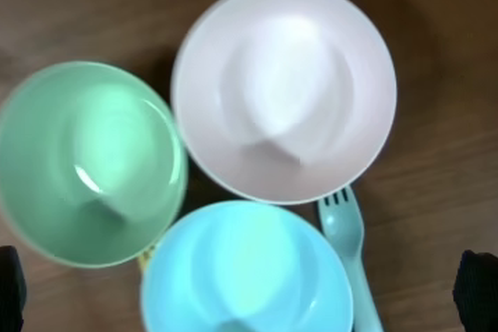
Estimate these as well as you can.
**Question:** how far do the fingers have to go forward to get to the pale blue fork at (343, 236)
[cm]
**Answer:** 15.6 centimeters

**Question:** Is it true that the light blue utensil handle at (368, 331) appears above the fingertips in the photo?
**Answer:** no

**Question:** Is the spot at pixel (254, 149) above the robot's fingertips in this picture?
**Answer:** yes

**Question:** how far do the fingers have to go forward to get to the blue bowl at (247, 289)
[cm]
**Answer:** 14.9 centimeters

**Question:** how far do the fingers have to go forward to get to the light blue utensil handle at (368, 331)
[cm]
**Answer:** 13.0 centimeters

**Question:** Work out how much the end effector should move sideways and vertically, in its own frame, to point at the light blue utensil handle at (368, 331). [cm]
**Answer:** right by 7.4 centimeters; down by 18.0 centimeters

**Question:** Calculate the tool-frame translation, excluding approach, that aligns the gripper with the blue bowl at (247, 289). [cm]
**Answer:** left by 0.3 centimeters; down by 16.4 centimeters

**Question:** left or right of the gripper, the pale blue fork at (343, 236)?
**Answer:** right

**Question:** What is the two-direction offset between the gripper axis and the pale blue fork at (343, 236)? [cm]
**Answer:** right by 5.8 centimeters; down by 12.5 centimeters

